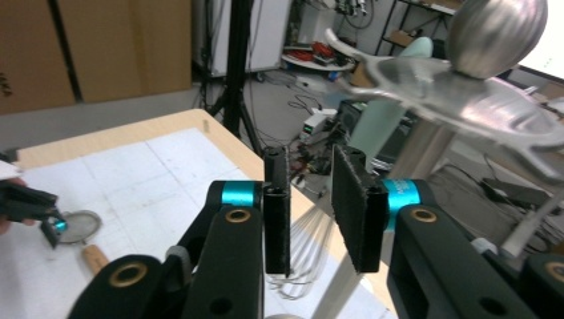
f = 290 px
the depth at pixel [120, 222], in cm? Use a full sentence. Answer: The distance between the lens and pixel [120, 222] is 49.4 cm.
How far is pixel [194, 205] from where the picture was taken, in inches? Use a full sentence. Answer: The z-distance from the camera to pixel [194, 205] is 21.8 in.
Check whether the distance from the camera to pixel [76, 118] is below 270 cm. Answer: Yes
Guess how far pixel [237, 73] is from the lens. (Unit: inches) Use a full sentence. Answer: The distance from the camera to pixel [237, 73] is 61.7 in.
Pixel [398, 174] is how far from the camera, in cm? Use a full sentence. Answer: Pixel [398, 174] is at a depth of 14.9 cm.
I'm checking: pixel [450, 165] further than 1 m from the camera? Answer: Yes
